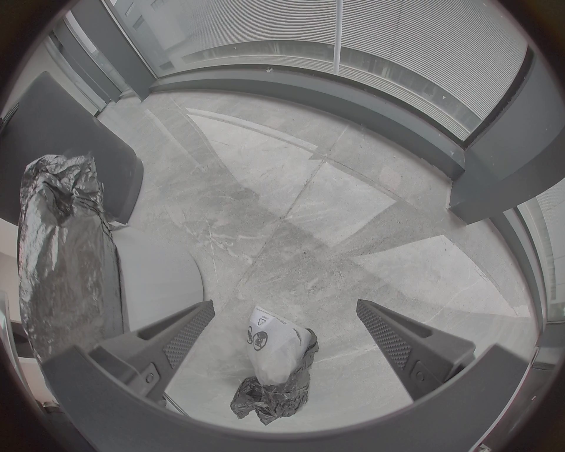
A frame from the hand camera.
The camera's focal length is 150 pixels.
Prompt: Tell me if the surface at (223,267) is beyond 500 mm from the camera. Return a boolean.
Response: False

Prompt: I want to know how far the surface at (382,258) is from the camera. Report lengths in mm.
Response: Around 208 mm

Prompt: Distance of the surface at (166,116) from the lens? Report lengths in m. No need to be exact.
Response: Around 0.40 m

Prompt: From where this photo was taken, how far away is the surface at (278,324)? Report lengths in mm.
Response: Around 169 mm

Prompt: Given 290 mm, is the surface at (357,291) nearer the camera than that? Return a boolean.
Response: True

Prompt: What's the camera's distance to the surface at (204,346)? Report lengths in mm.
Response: Around 210 mm

